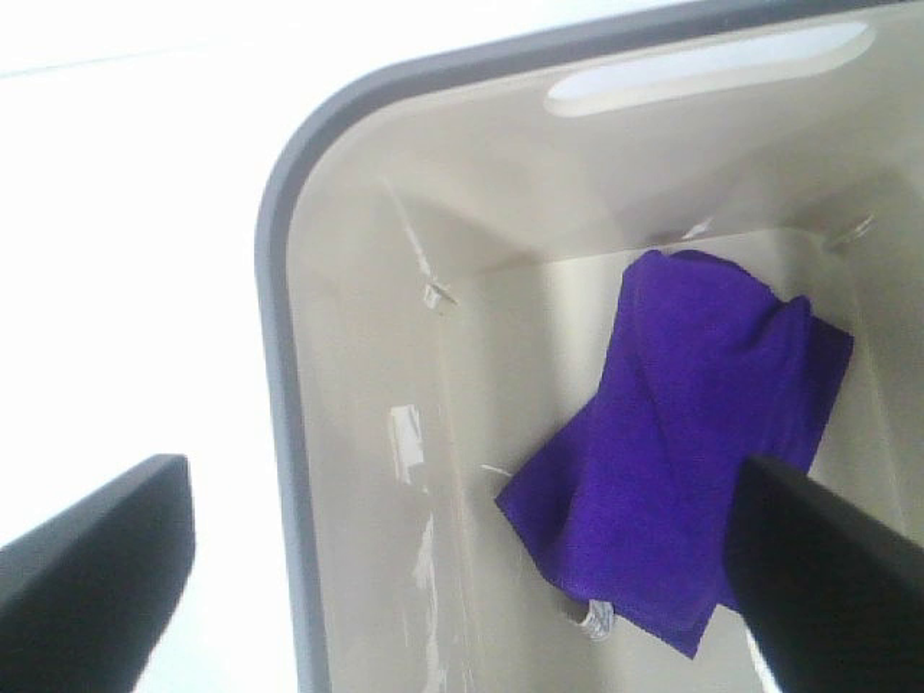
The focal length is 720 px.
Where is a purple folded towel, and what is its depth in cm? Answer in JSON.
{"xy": [679, 435], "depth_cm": 32.7}
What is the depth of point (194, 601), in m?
0.41
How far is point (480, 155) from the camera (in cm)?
23.7
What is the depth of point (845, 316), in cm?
35.6
